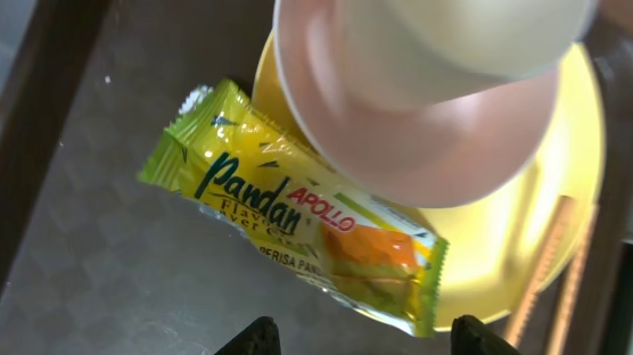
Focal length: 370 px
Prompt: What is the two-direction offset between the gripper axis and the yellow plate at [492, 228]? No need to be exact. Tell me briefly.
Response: The gripper should go 70 mm right and 27 mm down.

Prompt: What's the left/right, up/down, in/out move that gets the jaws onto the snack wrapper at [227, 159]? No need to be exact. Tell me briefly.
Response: Head 47 mm left, 29 mm up and 53 mm forward.

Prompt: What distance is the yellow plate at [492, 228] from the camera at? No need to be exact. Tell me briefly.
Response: The depth is 200 mm.

